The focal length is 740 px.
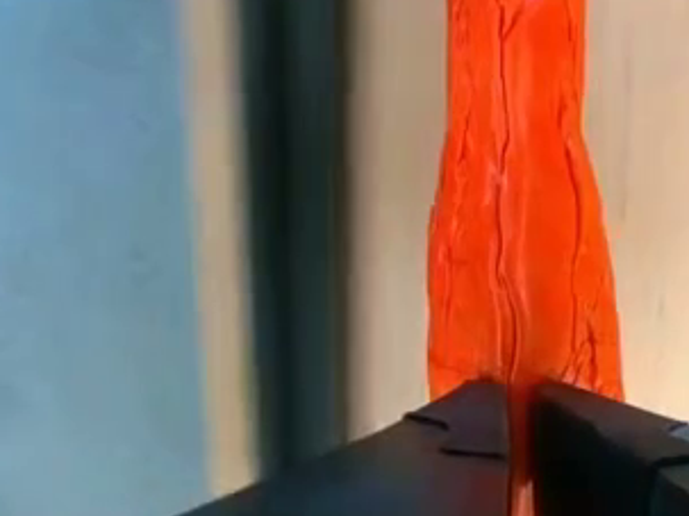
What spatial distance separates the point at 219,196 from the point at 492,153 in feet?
0.227

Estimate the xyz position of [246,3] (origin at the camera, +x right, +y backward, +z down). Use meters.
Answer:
(-0.017, -0.144, -0.048)

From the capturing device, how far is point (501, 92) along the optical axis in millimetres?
102

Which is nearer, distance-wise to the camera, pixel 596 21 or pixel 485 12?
pixel 485 12

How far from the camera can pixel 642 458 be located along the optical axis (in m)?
0.062

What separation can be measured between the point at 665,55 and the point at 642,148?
0.019 meters

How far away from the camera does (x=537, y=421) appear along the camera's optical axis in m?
0.090

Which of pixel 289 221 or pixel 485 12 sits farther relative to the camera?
pixel 289 221

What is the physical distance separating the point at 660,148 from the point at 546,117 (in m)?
0.057

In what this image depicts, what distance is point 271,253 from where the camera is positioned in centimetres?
15.4

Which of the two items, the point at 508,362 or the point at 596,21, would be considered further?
the point at 596,21

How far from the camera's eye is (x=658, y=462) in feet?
0.197

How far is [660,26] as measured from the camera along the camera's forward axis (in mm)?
139

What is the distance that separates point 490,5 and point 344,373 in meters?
0.094

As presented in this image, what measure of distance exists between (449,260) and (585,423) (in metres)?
0.038

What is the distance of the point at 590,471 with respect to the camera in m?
0.073

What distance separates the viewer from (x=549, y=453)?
86mm

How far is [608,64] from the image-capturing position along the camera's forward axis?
14.3 cm

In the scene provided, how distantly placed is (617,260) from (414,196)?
1.81 inches

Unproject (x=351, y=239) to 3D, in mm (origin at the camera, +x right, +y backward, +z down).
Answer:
(2, -163, -4)

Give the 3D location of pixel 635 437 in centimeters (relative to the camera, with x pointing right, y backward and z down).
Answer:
(2.8, -6.7, 1.7)
